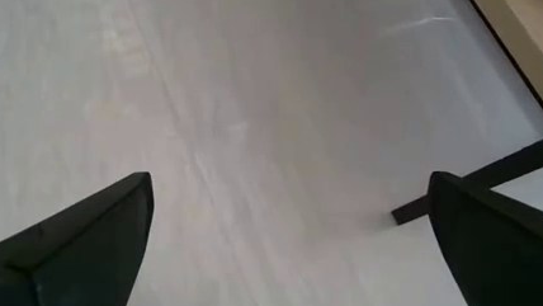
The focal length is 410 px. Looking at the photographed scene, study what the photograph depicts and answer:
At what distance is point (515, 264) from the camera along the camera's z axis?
81mm

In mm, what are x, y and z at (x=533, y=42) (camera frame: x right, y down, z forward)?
(113, -48, 177)

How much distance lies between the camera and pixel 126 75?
0.891 ft

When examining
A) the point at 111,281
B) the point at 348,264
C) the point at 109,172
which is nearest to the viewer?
the point at 111,281

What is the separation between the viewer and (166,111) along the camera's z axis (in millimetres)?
272

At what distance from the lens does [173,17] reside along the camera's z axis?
0.299 metres

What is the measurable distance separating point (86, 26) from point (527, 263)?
0.285m

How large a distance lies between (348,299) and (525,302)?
19.6 cm

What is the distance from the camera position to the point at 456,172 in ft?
1.071

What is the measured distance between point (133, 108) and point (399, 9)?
255mm

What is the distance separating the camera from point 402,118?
32.9cm

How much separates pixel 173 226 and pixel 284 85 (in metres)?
0.131

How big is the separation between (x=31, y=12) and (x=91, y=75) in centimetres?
6.3

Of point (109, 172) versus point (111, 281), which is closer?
point (111, 281)

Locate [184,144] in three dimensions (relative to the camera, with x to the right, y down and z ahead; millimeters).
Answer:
(-57, -6, 267)

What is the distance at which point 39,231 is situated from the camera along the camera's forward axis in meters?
0.071

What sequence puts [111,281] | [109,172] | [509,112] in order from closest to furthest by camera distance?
1. [111,281]
2. [109,172]
3. [509,112]

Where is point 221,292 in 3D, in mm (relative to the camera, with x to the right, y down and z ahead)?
(-29, 80, 244)

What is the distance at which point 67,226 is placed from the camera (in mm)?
73

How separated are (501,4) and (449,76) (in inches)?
7.26

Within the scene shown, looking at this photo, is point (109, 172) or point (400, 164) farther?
point (400, 164)

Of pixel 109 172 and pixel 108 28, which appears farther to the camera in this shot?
pixel 108 28

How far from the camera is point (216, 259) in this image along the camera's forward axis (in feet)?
0.817
